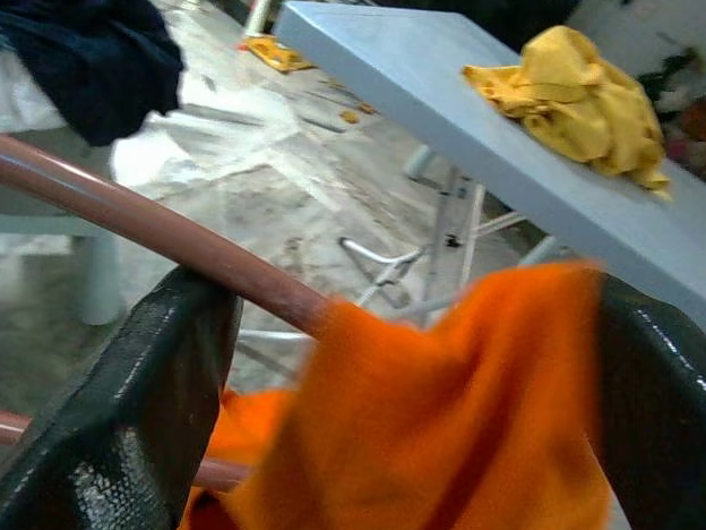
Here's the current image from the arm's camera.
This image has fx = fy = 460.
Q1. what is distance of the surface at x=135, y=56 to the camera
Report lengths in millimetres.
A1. Approximately 557 mm.

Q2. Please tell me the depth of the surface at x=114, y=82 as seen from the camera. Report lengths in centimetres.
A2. Looks like 54 cm.

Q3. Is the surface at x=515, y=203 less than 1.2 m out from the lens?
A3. yes

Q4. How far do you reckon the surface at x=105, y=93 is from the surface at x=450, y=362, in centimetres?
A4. Approximately 60 cm.

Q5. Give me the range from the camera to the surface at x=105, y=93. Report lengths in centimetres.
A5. Roughly 54 cm.

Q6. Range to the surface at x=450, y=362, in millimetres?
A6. 78 mm.

